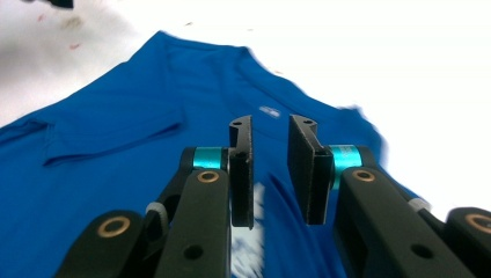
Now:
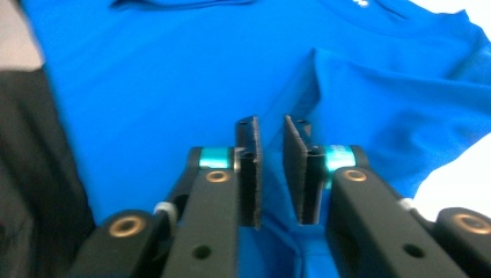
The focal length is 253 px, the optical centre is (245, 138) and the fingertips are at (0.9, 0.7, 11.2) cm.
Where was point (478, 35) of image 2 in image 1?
[370, 132]
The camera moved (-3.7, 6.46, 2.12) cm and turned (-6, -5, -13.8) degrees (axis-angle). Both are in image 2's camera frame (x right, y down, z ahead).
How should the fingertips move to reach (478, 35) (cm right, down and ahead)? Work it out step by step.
In image 1: (370, 132)
Lens distortion: small
Corrected for the turn = (370, 132) rotated by (6, 5, 13.8) degrees = (400, 139)
Disparity in y = 139 - 35 = 104 px
Pixels from centre = 139 - 138 = 1 px
Depth = (focal length · move down - pixels from centre · move ahead) / disparity = (253 · 6.46 - 1 · 2.12) / 104 = (1634.38 - 2.12) / 104 = 1632.26 / 104 = 15.7 cm
Right of the camera ≈ 14.6 cm
Down from the camera ≈ -6.5 cm
Offset = (right, down, depth) - fingertips = (14.6, -6.5, 15.7) - (0.9, 0.7, 11.2) = (13.7, -7.2, 4.5) cm
Between the fingers? no
